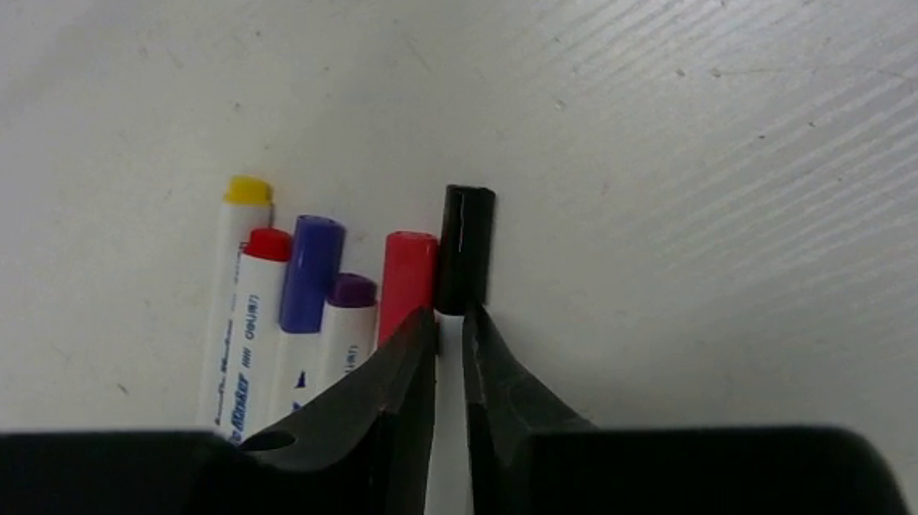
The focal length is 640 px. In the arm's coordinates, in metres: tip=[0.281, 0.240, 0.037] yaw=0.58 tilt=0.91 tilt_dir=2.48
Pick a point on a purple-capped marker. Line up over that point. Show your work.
Purple-capped marker: pixel (350, 313)
Spot straight below the gripper: (459, 316)
Offset right in the picture: about -0.029 m
Offset up in the picture: about 0.000 m
Picture right, in the arm's axes = (cos(yaw), sin(yaw)) = (cos(0.58), sin(0.58)) = (0.836, 0.548)
Picture up, in the arm's axes = (-sin(yaw), cos(yaw)) = (-0.548, 0.836)
Move = offset right * picture right + offset up * picture up = -0.029 * (0.836, 0.548) + 0.000 * (-0.548, 0.836) = (-0.024, -0.016) m
New position = tip + move = (0.281, 0.240) + (-0.024, -0.016) = (0.257, 0.224) m
Length of the move = sqrt((-0.024)^2 + (-0.016)^2) = 0.029 m
Lined up before the move (within 0.02 m)? 0.029 >= 0.02, so no
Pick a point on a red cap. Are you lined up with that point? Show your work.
Red cap: pixel (411, 252)
Spot straight below the gripper: (459, 316)
Offset right in the picture: about -0.011 m
Offset up in the picture: about 0.016 m
Picture right, in the arm's axes = (cos(yaw), sin(yaw)) = (cos(0.58), sin(0.58)) = (0.836, 0.548)
Picture up, in the arm's axes = (-sin(yaw), cos(yaw)) = (-0.548, 0.836)
Move = offset right * picture right + offset up * picture up = -0.011 * (0.836, 0.548) + 0.016 * (-0.548, 0.836) = (-0.018, 0.007) m
New position = tip + move = (0.281, 0.240) + (-0.018, 0.007) = (0.263, 0.247) m
Length of the move = sqrt((-0.018)^2 + 0.007^2) = 0.019 m
Lined up (within 0.02 m)? 0.019 < 0.02, so yes
